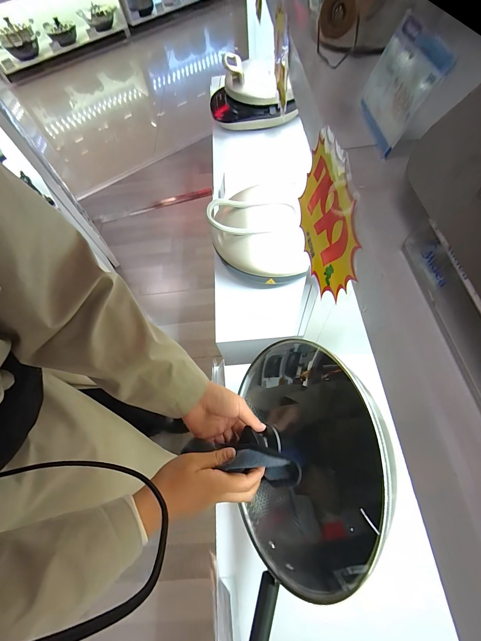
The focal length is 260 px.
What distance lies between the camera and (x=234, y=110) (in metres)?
1.000

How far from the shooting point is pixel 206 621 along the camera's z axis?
0.787m

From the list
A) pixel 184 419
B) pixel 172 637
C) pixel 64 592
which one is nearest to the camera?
pixel 64 592

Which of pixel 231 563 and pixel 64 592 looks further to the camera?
pixel 231 563

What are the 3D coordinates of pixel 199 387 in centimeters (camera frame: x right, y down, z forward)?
(-5.6, 9.1, 35.1)

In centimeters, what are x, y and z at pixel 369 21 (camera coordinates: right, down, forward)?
(15.0, -34.6, 30.1)

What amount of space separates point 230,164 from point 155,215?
2.516 feet

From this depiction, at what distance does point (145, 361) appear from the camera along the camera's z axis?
31.3cm

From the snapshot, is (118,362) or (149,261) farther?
(149,261)

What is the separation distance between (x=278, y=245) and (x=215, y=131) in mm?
722

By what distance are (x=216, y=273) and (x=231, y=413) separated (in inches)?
19.54

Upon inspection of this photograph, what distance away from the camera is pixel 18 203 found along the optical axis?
22.0 centimetres

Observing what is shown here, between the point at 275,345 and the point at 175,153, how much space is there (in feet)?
6.465

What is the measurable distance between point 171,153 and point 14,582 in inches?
87.61

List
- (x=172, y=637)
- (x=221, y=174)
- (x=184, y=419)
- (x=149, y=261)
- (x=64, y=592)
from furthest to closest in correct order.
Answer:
(x=149, y=261) → (x=221, y=174) → (x=172, y=637) → (x=184, y=419) → (x=64, y=592)

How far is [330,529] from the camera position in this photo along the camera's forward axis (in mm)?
423

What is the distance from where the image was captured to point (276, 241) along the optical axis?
0.653 metres

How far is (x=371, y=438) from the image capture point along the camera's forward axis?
402 millimetres

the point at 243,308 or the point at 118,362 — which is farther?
the point at 243,308

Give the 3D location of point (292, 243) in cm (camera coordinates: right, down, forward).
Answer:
(13.0, -19.3, 64.7)

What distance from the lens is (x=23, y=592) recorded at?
8.37 inches

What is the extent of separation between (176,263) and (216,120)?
0.693m

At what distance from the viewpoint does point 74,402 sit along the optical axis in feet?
1.545
